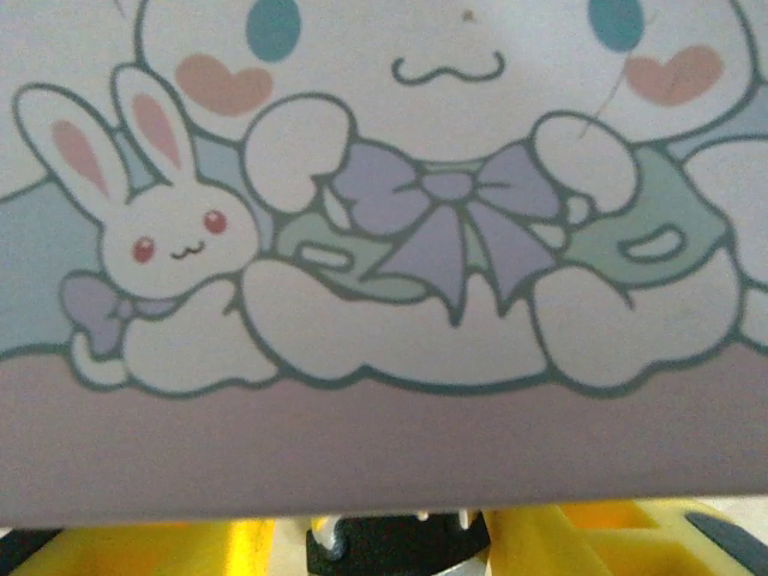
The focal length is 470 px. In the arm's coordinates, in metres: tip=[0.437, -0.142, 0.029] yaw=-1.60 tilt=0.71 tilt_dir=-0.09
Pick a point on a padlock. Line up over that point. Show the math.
Padlock: at (396, 551)
Going straight down, the gripper lands at: (380, 464)
Error right in the picture ≈ 0.002 m
Error up in the picture ≈ -0.014 m
Picture right, in the arm's axes = (cos(yaw), sin(yaw)) = (cos(-1.60), sin(-1.60)) = (-0.029, -1.000)
Picture up, in the arm's axes = (-sin(yaw), cos(yaw)) = (1.000, -0.029)
Move = error right × picture right + error up × picture up = 0.002 × (-0.029, -1.000) + (-0.014) × (1.000, -0.029) = (-0.014, -0.002) m
New position = tip + move = (0.437, -0.142) + (-0.014, -0.002) = (0.423, -0.144) m
Distance to move = √((-0.014)² + (-0.002)²) = 0.014 m
Already lined up (within 0.02 m)? 0.014 < 0.02, so yes
